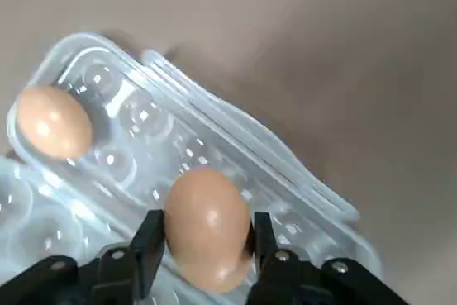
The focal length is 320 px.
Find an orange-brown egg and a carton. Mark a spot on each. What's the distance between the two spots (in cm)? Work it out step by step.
Orange-brown egg: pixel (207, 228), depth ≈ 13.1 cm
Carton: pixel (127, 119), depth ≈ 25.4 cm
Gap in the image plane ≈ 8.4 cm
Depth gap = 25.4 - 13.1 = 12.3 cm
Straight-line distance = sqrt(gap in the image plane^2 + depth gap^2) = sqrt(8.4^2 + 12.3^2) = 14.9 cm
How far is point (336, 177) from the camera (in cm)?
26.5
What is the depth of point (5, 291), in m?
0.089
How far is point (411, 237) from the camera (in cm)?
27.1
